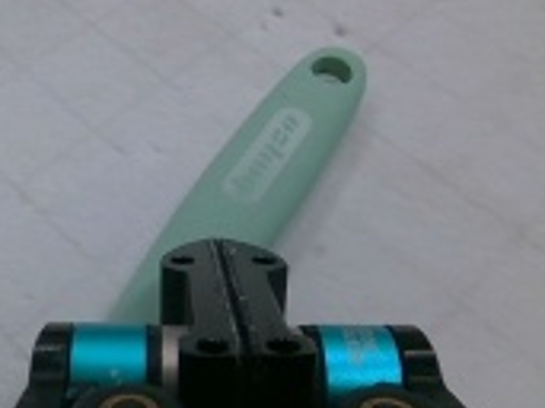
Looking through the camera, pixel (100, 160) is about 131 millimeters away.
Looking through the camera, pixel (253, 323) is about 80 millimeters away.
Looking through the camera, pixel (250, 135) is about 118 millimeters away.
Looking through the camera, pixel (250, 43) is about 155 millimeters away.
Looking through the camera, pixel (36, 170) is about 127 millimeters away.
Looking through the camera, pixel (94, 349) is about 79 millimeters away.
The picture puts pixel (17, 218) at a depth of 120 millimeters.
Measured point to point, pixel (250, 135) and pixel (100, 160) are 32 millimeters apart.
